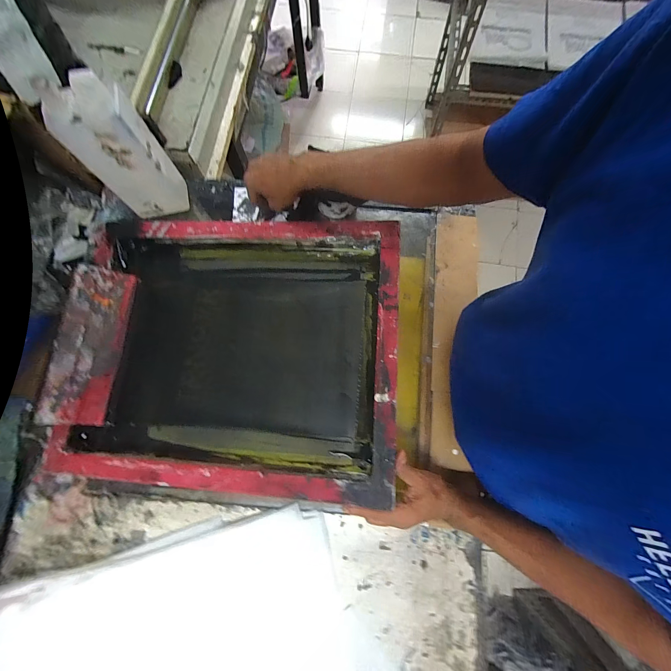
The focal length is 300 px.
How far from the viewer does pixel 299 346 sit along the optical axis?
46.4 cm

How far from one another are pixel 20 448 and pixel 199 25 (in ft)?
3.259

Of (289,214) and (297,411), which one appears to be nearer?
(297,411)

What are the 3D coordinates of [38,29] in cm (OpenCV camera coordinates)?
(-52.7, -54.3, 52.6)

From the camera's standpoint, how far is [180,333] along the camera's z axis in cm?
48.9

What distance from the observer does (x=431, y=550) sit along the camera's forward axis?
0.444 m

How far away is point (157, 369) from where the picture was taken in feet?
1.564

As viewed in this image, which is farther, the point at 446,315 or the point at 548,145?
the point at 446,315

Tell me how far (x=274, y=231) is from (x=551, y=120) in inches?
14.20

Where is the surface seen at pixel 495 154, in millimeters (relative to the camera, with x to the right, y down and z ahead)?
(163, -186, 304)

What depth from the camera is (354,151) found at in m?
0.411

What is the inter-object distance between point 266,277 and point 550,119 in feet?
1.290

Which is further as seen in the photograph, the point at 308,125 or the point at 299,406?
the point at 308,125

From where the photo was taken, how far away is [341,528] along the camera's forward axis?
45.3 centimetres

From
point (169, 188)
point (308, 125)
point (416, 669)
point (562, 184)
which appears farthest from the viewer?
point (308, 125)

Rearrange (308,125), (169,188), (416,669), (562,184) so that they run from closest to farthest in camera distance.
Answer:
(562,184), (416,669), (169,188), (308,125)

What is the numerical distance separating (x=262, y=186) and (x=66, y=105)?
0.807 ft

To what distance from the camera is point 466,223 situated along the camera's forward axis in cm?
55.2

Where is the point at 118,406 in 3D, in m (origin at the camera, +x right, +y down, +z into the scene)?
(-0.340, 0.110, 0.464)

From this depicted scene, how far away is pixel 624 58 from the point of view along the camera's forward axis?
18.5cm

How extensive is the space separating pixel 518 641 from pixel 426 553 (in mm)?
909

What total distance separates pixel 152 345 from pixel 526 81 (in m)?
1.374

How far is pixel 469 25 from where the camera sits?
85.1cm
